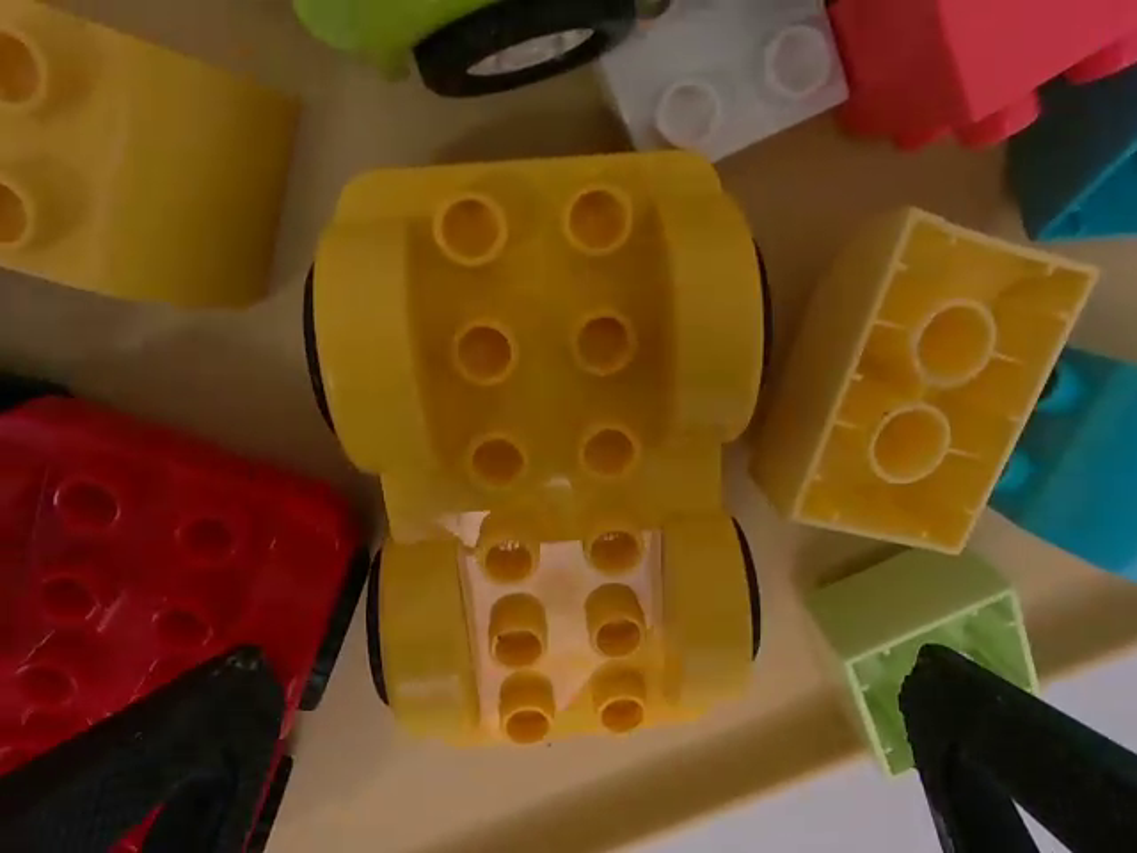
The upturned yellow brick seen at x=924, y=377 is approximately 3.6 centimetres in width.
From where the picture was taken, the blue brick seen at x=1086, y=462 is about 11.6 centimetres away.
